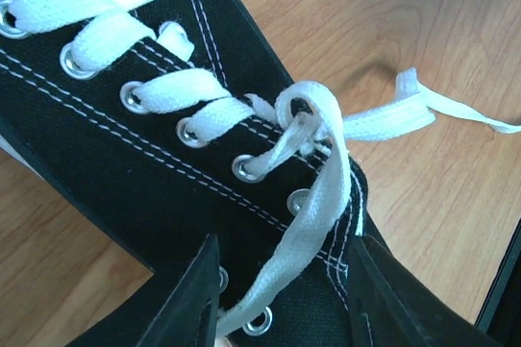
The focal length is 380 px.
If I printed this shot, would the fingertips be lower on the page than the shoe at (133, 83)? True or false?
true
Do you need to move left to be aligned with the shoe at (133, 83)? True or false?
true
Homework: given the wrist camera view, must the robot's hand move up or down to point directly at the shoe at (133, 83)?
up
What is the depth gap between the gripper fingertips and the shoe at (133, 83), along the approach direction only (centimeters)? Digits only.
1.7
